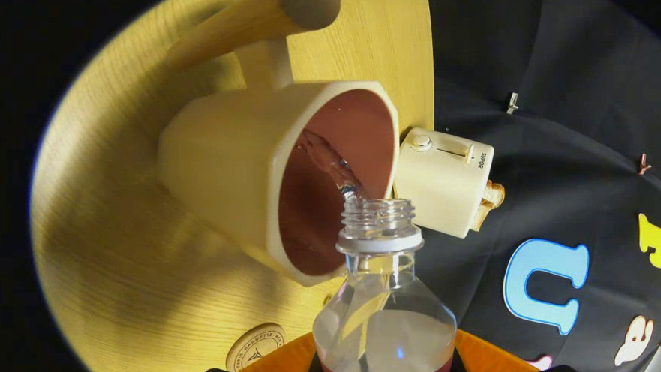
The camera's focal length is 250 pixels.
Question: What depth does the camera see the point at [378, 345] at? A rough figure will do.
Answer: The depth is 3 inches.

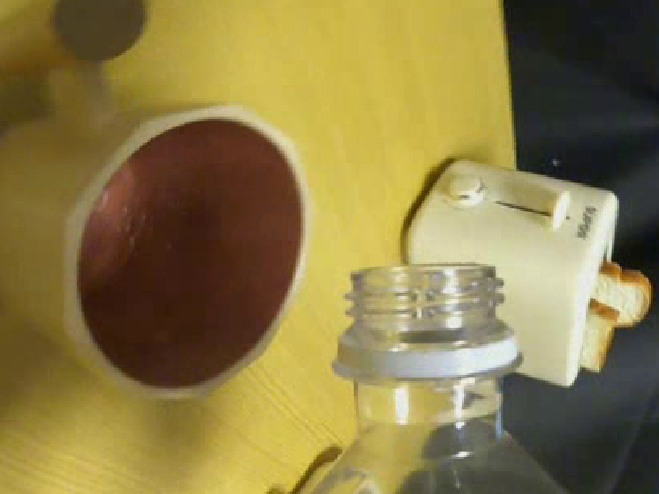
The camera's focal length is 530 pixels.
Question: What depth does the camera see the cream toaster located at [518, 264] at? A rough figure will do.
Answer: The depth is 15 inches.

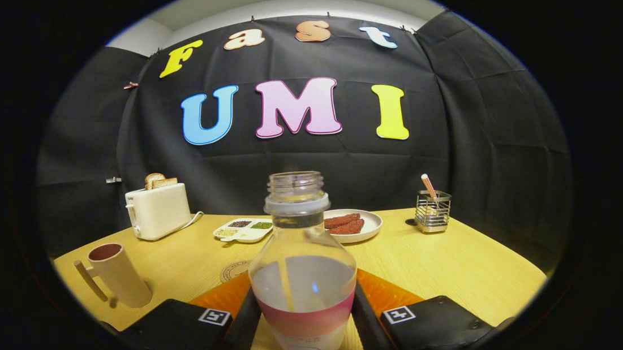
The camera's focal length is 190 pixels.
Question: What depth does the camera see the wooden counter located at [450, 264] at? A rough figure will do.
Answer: The depth is 8 inches.

